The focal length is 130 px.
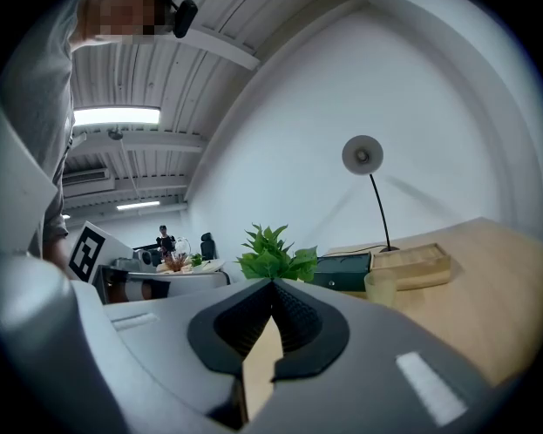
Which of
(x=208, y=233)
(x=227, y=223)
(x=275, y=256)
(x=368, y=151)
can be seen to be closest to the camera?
(x=275, y=256)

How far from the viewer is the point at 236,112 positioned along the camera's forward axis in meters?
1.435

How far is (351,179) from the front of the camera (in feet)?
2.414

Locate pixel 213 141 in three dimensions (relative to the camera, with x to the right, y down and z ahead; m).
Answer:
(-0.942, -1.210, 1.853)

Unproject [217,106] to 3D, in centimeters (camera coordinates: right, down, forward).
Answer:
(-81.7, -165.2, 155.3)

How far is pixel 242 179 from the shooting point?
154.2 centimetres

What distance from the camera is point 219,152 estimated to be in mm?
1879

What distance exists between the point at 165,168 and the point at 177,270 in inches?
114.78

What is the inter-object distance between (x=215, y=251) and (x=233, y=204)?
138.9 cm

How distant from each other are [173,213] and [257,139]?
4.369 metres

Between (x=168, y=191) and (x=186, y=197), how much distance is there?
2.842ft

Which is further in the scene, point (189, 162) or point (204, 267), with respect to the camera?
point (189, 162)

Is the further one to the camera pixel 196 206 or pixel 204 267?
pixel 196 206

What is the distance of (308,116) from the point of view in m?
0.842

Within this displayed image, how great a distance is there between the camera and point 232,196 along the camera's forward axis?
5.813ft

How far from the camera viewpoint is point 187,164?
2.822m

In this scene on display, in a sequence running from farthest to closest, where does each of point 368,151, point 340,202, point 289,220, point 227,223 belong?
point 227,223, point 289,220, point 340,202, point 368,151

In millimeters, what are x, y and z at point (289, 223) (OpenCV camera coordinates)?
(160, 57, 1144)

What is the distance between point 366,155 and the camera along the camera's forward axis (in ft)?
1.299

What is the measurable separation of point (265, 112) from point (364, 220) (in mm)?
1313

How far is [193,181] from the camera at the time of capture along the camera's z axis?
9.545 ft

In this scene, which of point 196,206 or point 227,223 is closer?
point 227,223

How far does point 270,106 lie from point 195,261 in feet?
5.335
